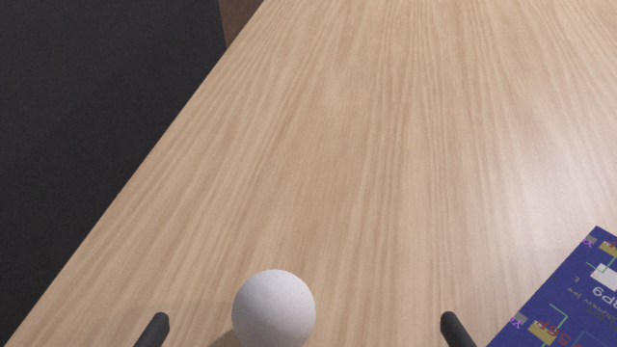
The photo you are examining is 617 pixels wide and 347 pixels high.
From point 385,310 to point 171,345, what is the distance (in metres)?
0.110

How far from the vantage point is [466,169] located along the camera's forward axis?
11.65 inches

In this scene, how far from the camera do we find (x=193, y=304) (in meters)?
0.223

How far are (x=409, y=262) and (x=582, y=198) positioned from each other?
0.431 feet

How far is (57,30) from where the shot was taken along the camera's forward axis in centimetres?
49.9

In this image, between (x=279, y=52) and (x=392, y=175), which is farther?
(x=279, y=52)

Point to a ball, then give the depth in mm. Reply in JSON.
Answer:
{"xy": [273, 310], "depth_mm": 178}

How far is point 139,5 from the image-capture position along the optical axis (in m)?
0.652

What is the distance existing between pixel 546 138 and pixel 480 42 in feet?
0.547

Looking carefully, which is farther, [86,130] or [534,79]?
[86,130]

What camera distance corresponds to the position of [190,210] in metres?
0.274

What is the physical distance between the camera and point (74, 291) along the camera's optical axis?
0.231 m

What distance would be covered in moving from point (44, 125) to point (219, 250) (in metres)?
0.375

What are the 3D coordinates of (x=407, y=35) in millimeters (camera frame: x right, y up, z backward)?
(110, 154, -461)

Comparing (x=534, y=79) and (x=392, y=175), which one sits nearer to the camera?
(x=392, y=175)

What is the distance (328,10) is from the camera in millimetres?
522

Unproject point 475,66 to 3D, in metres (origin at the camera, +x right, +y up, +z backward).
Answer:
(0.164, 0.105, -0.405)

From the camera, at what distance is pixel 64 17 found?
507mm
